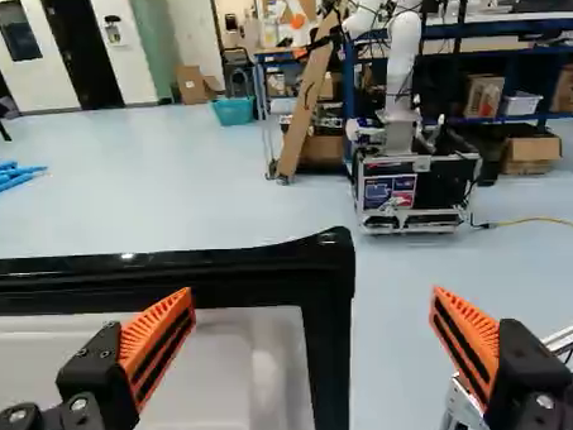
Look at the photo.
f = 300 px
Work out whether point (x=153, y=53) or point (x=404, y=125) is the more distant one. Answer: point (x=153, y=53)
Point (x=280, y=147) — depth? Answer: 3.08m
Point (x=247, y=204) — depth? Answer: 2.10m
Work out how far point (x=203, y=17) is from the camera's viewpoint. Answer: 6.08m
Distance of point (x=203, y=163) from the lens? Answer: 2.91m
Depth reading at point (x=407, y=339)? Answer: 1.03m
